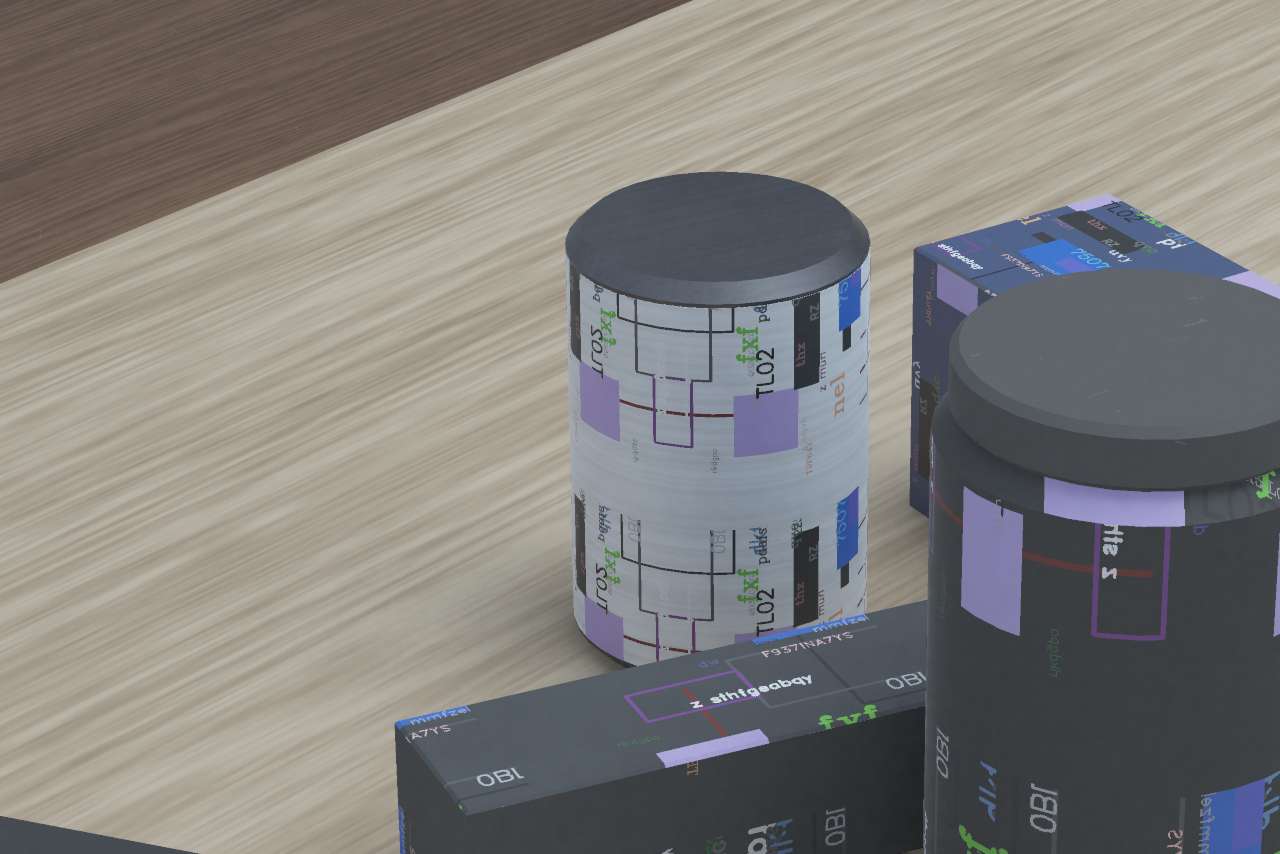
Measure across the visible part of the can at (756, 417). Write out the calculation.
Physical span ≈ 7.3 cm
Opposite edges: (569, 422), (868, 415)
Apparent span = √((868 - 569)² + (422 - 415)²) = 299 px
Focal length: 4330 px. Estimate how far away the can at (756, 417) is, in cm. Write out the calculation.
Distance = focal length · physical span / apparent span = 4330 · 7.3 / 299 = 105.7 cm
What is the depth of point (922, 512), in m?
1.148
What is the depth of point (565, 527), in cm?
114.6
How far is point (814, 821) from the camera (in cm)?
98.4
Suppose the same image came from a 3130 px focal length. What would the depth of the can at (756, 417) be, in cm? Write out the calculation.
Distance = focal length · physical span / apparent span = 3130 · 7.3 / 299 = 76.4 cm
